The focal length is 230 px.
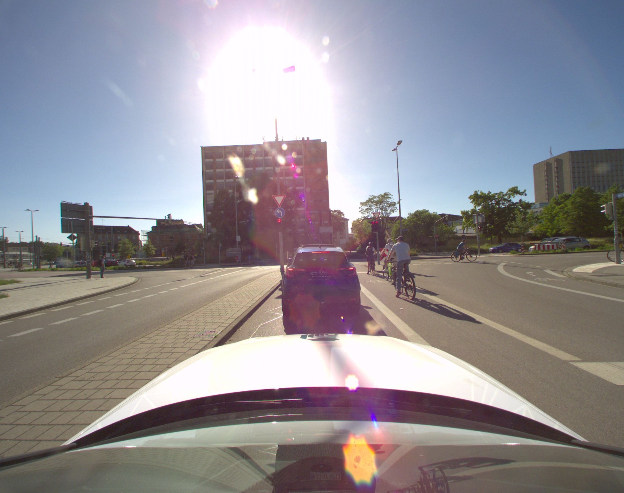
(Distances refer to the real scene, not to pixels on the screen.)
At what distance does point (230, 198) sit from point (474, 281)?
4891 centimetres

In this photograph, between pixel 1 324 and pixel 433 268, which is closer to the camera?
pixel 1 324

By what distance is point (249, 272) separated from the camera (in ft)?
53.5

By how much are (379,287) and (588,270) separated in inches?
409

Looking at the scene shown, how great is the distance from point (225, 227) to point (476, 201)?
52.3 m

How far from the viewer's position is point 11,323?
5.76 metres

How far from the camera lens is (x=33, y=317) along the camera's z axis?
6330 millimetres

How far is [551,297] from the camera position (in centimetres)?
645

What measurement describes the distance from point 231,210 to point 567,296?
50995 mm

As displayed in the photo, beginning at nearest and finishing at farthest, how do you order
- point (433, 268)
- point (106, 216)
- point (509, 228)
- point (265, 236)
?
point (433, 268), point (106, 216), point (509, 228), point (265, 236)

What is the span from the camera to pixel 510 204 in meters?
45.2

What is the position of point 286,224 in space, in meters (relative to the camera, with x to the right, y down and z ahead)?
(-6.94, -4.65, 54.47)

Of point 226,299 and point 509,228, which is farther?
point 509,228

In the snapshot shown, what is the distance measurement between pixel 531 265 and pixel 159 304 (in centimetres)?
1798

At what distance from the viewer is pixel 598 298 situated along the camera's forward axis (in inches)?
243

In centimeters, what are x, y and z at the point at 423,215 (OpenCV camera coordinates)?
(2003, -558, 4381)

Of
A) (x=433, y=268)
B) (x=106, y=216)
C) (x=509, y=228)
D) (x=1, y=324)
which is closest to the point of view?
(x=1, y=324)

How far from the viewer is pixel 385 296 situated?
701 centimetres

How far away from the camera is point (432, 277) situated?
34.8 feet

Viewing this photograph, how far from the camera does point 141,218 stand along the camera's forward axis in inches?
929

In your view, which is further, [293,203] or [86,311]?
[293,203]

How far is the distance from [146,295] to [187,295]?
1.95 meters

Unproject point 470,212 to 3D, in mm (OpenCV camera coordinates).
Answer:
(31504, -6576, 47854)
